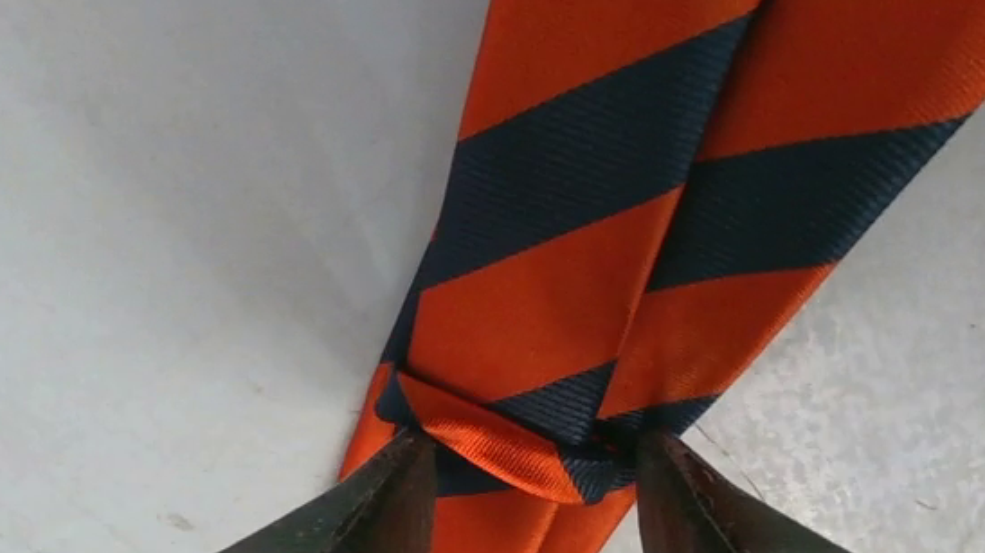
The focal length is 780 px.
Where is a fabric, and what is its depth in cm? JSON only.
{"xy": [735, 69], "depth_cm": 10.6}
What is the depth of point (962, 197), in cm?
12.0
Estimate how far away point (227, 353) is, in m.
0.147
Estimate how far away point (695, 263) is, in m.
0.121
